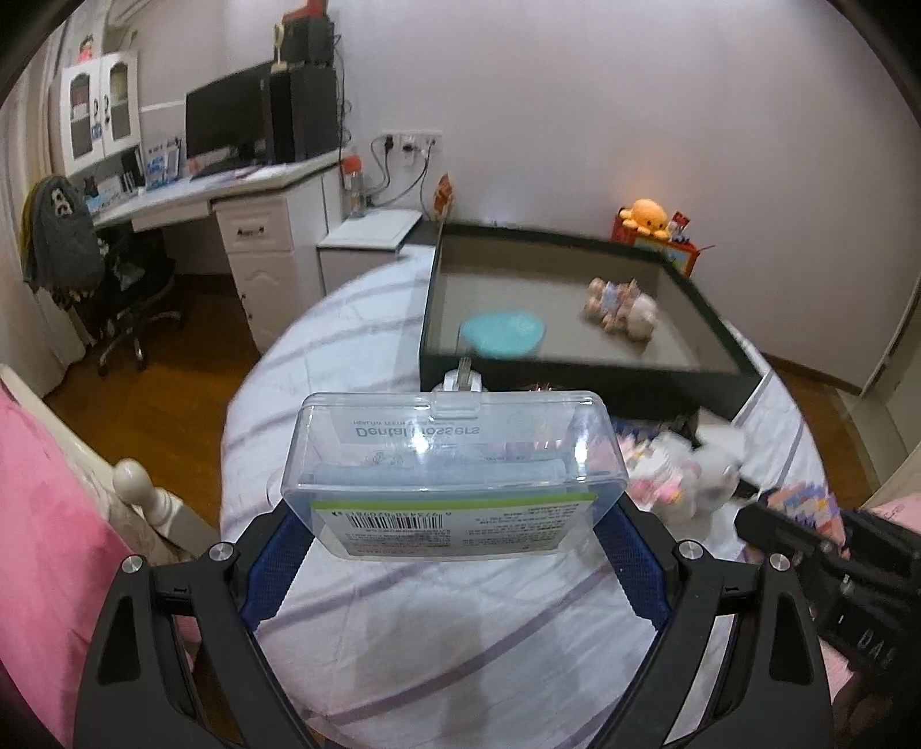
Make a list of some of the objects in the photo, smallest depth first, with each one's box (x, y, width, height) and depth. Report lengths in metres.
white plush toy: [621, 431, 119, 94]; 0.150 m
teal oval object: [460, 312, 86, 47]; 0.255 m
dark green tray: [420, 223, 340, 197]; 0.302 m
black speaker: [261, 65, 78, 99]; 0.835 m
white wall cabinet: [215, 175, 113, 178]; 0.971 m
orange plush toy: [619, 199, 51, 42]; 1.043 m

